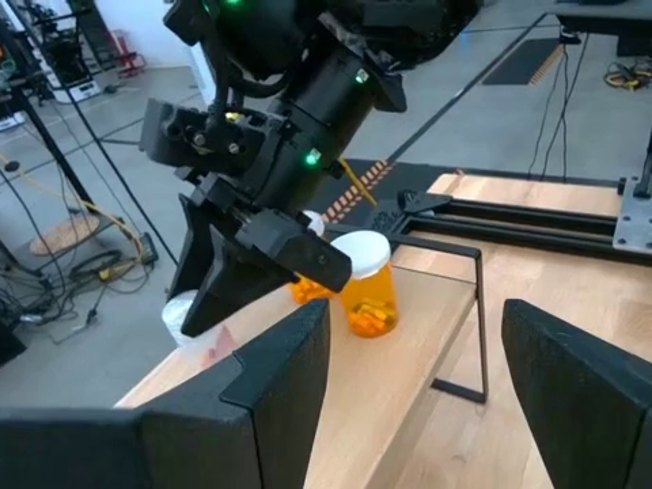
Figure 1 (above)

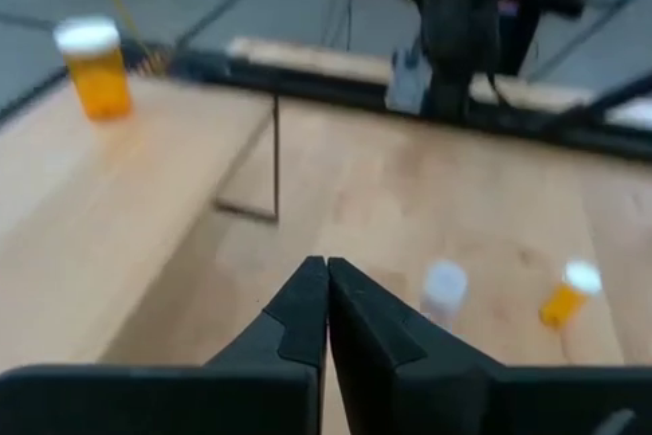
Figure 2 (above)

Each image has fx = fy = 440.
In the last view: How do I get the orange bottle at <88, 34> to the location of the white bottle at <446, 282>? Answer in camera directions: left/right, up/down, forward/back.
279 mm right; 191 mm down; 31 mm forward.
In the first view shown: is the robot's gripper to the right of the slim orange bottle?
Yes.
